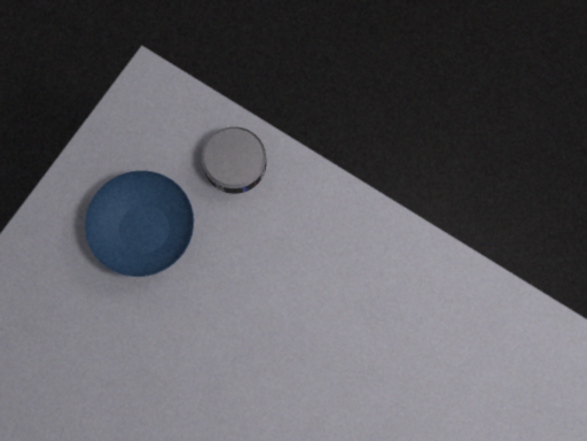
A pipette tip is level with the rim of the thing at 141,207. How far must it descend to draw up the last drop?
roughly 0.03 m

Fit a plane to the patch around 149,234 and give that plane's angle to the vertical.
roughly 90 deg

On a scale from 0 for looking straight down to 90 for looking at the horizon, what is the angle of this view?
roughly 14 deg

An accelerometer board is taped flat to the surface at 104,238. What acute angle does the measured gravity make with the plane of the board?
roughly 56 deg

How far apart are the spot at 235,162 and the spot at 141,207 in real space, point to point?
roughly 0.14 m

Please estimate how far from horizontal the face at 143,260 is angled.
roughly 29 deg

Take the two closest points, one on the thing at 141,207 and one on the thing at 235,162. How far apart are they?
roughly 0.04 m

